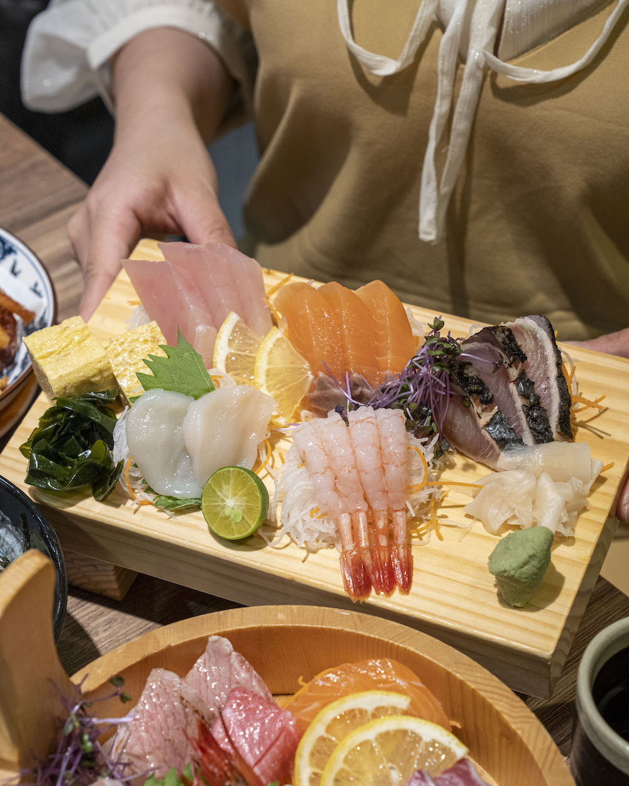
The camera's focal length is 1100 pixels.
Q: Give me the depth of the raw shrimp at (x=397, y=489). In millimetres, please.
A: Around 561 millimetres.
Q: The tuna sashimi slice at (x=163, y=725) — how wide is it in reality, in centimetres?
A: Just about 2.7 centimetres.
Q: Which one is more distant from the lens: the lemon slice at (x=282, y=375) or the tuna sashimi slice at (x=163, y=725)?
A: The lemon slice is more distant.
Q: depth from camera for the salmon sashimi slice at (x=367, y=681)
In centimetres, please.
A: Somewhere near 47.2 centimetres.
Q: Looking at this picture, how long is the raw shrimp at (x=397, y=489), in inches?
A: I'd put the raw shrimp at (x=397, y=489) at 3.7 inches.
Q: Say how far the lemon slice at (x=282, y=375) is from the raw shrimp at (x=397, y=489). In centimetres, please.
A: 9.8 centimetres or so.
